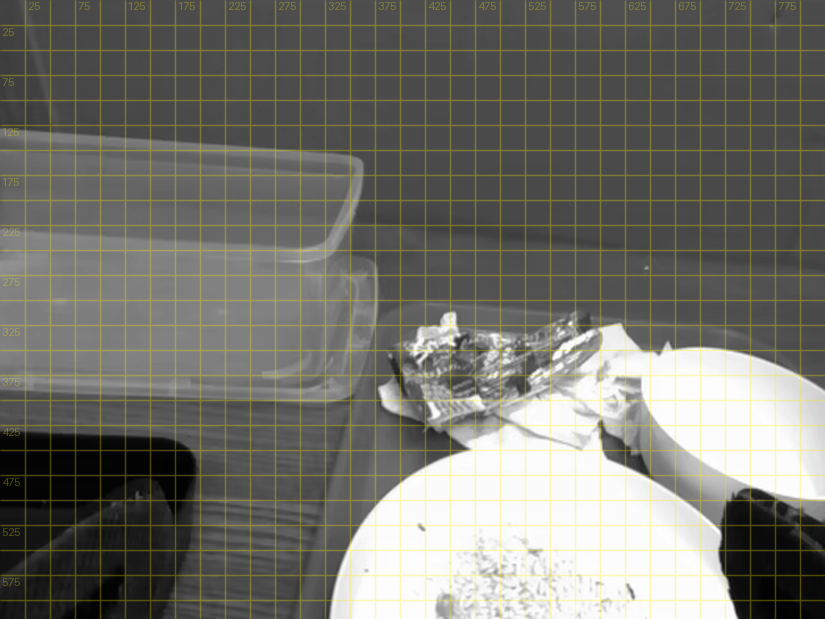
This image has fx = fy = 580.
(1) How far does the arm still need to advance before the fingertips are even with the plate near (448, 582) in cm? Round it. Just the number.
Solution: 11
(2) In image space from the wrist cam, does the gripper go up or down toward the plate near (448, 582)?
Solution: down
